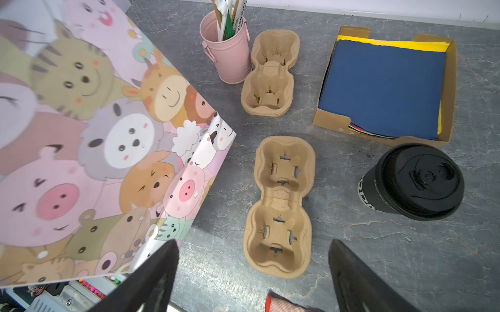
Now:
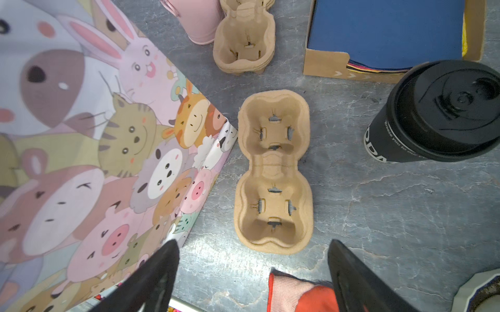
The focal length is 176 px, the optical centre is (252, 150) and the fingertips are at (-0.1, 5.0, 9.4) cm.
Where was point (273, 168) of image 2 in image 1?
[281, 201]
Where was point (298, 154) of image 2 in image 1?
[303, 192]
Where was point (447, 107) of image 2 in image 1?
[417, 180]
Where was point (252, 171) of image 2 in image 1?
[263, 201]
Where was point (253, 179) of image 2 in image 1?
[262, 208]
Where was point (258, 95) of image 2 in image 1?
[274, 138]
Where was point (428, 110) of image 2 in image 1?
[404, 180]
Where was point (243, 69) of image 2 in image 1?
[264, 114]
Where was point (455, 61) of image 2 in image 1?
[426, 147]
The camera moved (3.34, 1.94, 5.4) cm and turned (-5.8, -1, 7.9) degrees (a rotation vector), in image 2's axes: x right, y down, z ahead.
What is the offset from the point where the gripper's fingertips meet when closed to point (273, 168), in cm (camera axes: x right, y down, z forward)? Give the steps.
Match in image 1: (281, 201)
Lens distortion: small
Corrected for the turn = (281, 201) rotated by (5.8, 1, -7.9) degrees = (289, 178)
Disparity in x = 289 - 273 = 16 px
Pixels from centre = 289 - 252 = 37 px
Depth = (focal length · move right - pixels from centre · move ahead) / disparity = (176 · 3.34 - 37 · 5.4) / 16 = (587.84 - 199.8) / 16 = 388.04 / 16 = 24.3 cm
Right of the camera ≈ 2.9 cm
Down from the camera ≈ 2.3 cm
Offset = (right, down, depth) - fingertips = (2.9, 2.3, 24.3) - (-0.1, 5.0, 9.4) = (3.0, -2.7, 14.9) cm
Would closing now pinch that exact spot? no
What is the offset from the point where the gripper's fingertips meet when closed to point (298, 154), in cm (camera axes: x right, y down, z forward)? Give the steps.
Match in image 1: (303, 192)
Lens distortion: small, but non-square pixels can throw off triangulation
Depth by eye ≈ 24.4 cm
Right of the camera = (x - centre x) · depth / focal length = (298 - 252) · 24.4 / 176 = 6.4 cm
Down from the camera = (y - centre y) · depth / focal length = (154 - 150) · 24.4 / 176 = 0.6 cm
Offset = (right, down, depth) - fingertips = (6.4, 0.6, 24.4) - (-0.1, 5.0, 9.4) = (6.5, -4.4, 15.0) cm
Would closing now pinch that exact spot? no
